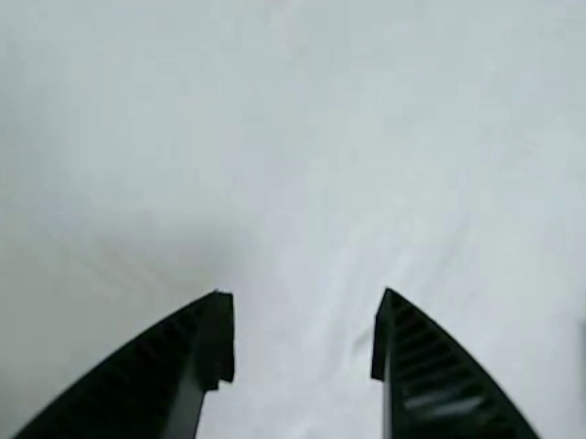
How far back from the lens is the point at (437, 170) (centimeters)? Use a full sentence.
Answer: Relative to the camera, the point at (437, 170) sits at a depth of 23.6 cm.
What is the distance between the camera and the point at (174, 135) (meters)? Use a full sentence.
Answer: Relative to the camera, the point at (174, 135) sits at a depth of 0.227 m.
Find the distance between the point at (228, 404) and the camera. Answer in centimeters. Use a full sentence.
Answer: The distance from the camera to the point at (228, 404) is 18.1 cm.
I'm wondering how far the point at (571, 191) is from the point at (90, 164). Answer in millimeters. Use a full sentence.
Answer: Measured in 3D, the distance from the point at (90, 164) to the point at (571, 191) is 182 mm.
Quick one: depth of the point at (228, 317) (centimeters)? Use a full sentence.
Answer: In this image, the depth of the point at (228, 317) is roughly 13.0 cm.
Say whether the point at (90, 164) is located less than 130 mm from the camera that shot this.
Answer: nope
